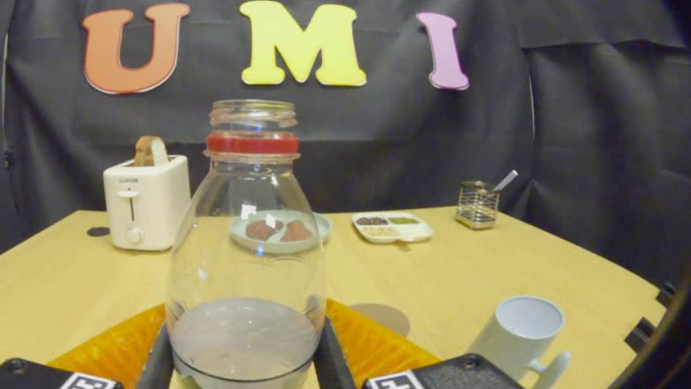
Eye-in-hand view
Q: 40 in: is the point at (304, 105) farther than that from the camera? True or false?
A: False
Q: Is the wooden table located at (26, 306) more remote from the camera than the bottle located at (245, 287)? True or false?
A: True
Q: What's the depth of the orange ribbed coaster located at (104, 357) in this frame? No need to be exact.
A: ~3 in
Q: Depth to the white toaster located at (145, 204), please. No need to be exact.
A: ~18 in
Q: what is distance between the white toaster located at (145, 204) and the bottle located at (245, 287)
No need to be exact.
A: ~18 in
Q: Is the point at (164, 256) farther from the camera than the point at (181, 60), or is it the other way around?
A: The point at (181, 60)
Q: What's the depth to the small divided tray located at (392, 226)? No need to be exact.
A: ~27 in
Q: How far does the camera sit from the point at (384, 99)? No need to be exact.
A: ~35 in
